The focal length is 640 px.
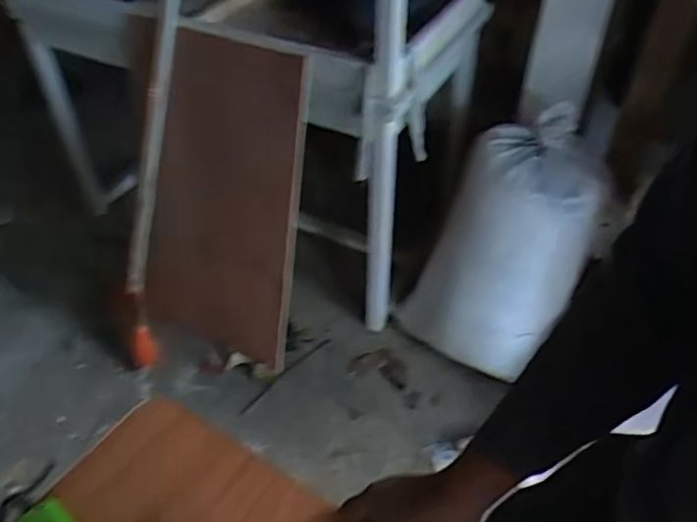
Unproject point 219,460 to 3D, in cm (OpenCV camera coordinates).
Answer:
(-13.1, 20.3, 64.5)

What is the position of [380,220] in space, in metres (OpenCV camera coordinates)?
(0.083, -0.106, 1.650)

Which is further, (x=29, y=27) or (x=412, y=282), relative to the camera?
(x=29, y=27)

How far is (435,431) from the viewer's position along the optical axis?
167.3 centimetres

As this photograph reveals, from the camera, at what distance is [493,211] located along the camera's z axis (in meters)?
1.570

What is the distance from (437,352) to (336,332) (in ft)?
1.012

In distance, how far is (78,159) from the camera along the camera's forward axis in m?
2.250

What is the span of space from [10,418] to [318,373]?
82.9cm

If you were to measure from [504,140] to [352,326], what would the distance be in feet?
2.311

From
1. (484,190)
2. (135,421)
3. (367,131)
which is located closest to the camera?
(135,421)

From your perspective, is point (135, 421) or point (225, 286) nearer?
point (135, 421)

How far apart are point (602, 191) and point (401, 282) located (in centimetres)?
59.3

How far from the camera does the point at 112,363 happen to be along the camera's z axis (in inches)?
75.57

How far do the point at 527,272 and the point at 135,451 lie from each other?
118.8 centimetres

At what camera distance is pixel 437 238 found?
182.7 cm

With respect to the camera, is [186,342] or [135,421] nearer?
[135,421]

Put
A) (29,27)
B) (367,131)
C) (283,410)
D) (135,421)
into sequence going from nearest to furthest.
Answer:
(135,421), (367,131), (283,410), (29,27)

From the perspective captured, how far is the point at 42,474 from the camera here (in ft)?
5.594

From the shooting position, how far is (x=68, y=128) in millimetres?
2135

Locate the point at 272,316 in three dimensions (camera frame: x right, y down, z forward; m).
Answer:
(-0.226, 0.165, 1.889)

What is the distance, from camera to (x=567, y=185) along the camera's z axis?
160.1 centimetres

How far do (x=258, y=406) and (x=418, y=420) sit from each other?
434 mm

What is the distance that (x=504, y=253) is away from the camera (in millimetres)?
1613
